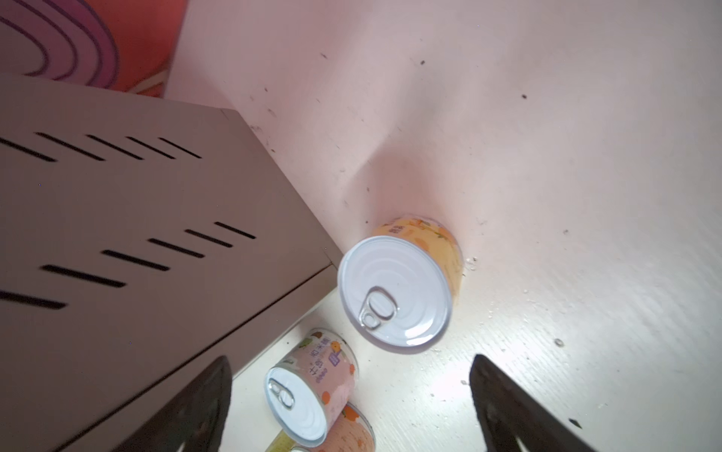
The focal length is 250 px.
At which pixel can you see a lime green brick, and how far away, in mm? This image doesn't seem to have a lime green brick in it.
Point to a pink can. (312, 387)
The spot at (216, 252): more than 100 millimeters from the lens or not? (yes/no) yes
